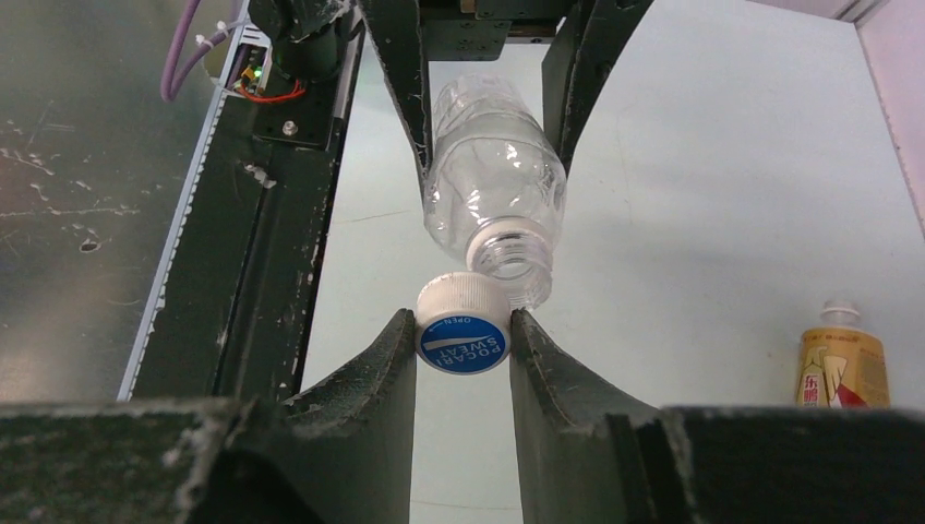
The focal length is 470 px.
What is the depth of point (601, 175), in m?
0.520
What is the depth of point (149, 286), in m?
0.393
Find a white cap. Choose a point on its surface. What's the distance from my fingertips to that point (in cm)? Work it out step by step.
Where the fingertips would meet: pixel (464, 319), depth ≈ 14.9 cm
White cap: pixel (464, 306), depth ≈ 12.7 cm
Ahead = object depth - fingertip depth = 12.7 - 14.9 = -2.2 cm
Right of the fingertips ≈ 0.0 cm
Down from the fingertips ≈ -0.6 cm
Total distance = √(ahead² + right² + down²) = √((-2.2)² + 0.0² + (-0.6)²) = 2.3 cm
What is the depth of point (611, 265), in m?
0.482
